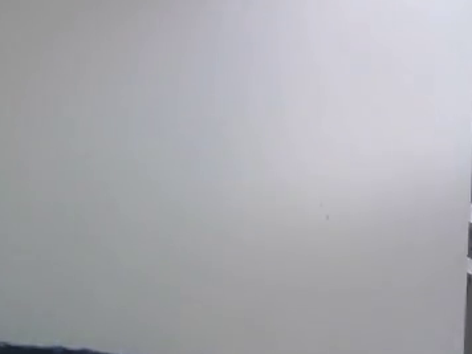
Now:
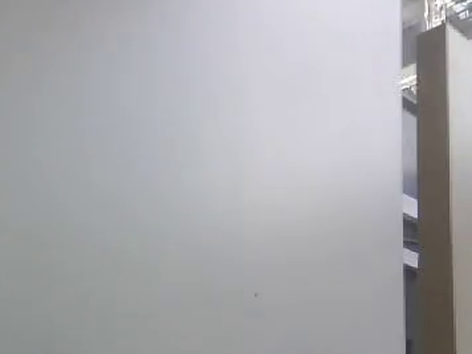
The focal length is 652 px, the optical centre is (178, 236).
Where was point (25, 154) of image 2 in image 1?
[130, 51]
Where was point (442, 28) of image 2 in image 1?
out of view
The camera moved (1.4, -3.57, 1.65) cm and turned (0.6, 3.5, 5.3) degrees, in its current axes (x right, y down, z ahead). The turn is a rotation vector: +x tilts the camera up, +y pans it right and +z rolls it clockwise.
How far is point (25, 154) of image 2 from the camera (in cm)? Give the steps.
Same point in image 1: (130, 51)
Lens distortion: small
With the camera's turn undone = (130, 51) rotated by (-0.6, -3.5, -5.3) degrees = (73, 64)
Shift in y = 64 − 154 = -90 px
Pixels from centre = 64 − 236 = -172 px
Depth = (focal length × move down − pixels from centre × move ahead) / shift = (652 × (-3.57) − (-172) × 1.65) / (-90) = (-2327.64 − (-283.8)) / (-90) = -2043.84 / (-90) = 22.7 cm
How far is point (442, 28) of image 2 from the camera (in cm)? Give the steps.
Same point in image 1: out of view, so can't triangulate
Depth by eye ≈ 50.0 cm
